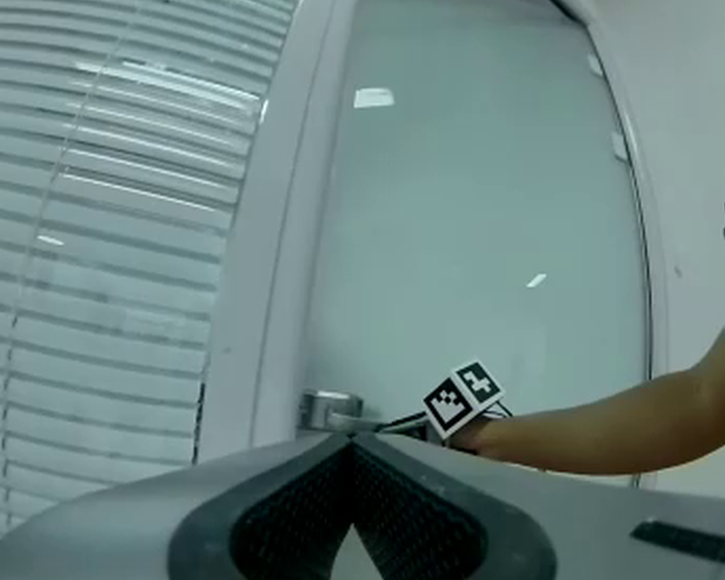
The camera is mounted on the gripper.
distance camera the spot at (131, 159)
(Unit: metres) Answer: 0.201 metres.
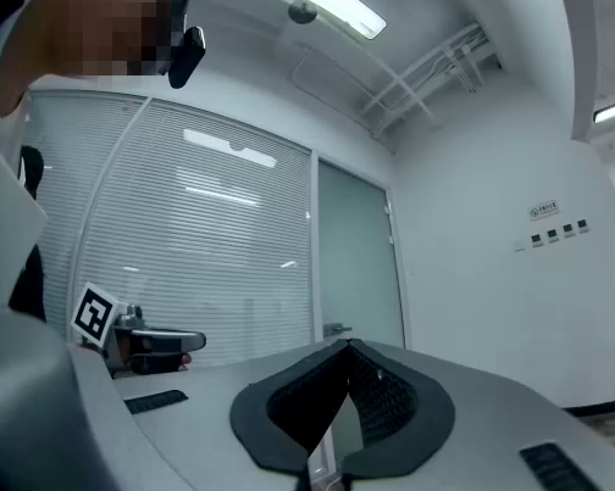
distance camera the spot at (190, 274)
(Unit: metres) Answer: 0.829 metres.
